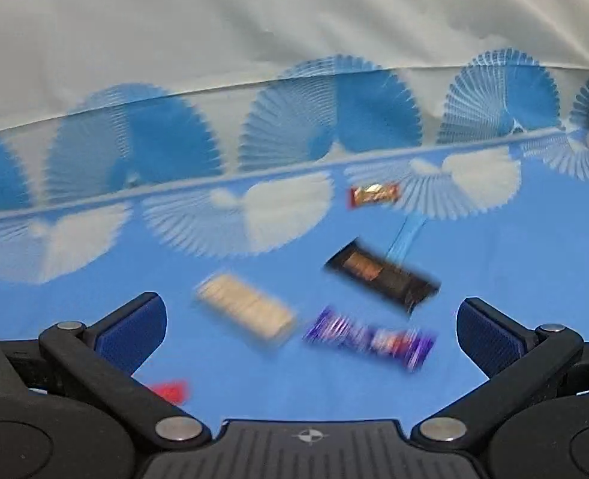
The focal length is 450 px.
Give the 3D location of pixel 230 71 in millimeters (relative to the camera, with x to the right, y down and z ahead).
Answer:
(-90, -227, 578)

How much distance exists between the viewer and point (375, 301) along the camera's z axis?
1.517 ft

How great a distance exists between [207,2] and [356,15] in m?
0.208

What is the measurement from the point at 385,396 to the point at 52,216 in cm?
53.9

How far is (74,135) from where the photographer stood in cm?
57.7

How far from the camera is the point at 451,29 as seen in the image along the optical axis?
0.592m

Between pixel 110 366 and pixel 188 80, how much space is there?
22.14 inches

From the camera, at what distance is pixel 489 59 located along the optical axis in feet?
2.024

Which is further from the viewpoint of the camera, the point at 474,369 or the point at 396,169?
the point at 396,169

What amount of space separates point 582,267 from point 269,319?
0.361m

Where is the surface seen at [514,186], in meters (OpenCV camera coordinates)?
(0.318, -0.071, 0.590)

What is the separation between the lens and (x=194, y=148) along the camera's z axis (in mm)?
616

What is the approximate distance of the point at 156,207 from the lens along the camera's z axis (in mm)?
621

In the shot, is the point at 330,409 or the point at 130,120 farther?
the point at 130,120

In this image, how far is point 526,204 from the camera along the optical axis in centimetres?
55.6

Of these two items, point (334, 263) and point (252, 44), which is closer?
point (334, 263)

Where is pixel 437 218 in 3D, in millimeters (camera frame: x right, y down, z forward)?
(184, -25, 559)

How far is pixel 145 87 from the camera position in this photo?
568 mm

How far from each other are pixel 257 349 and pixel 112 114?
38.2cm

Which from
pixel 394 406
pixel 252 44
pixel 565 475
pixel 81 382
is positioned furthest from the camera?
pixel 252 44

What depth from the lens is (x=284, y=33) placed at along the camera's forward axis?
565 millimetres

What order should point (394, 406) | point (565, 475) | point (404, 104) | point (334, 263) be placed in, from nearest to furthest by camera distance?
point (565, 475), point (394, 406), point (334, 263), point (404, 104)

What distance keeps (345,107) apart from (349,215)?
0.521ft
